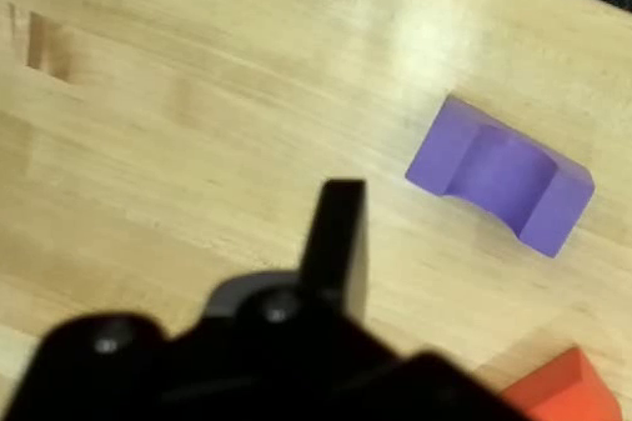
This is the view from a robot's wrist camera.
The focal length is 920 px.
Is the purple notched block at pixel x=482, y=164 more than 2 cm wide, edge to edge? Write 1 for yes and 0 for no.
1
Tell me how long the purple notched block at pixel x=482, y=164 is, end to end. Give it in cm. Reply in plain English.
Physically, the purple notched block at pixel x=482, y=164 is about 7.6 cm in length.
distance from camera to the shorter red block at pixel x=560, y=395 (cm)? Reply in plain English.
The shorter red block at pixel x=560, y=395 is at a depth of 40.9 cm.
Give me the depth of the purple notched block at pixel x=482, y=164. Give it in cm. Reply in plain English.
The distance from the camera to the purple notched block at pixel x=482, y=164 is 41.1 cm.
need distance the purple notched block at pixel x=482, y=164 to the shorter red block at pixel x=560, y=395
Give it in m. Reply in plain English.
As the crow flies, the purple notched block at pixel x=482, y=164 to the shorter red block at pixel x=560, y=395 is 0.109 m.
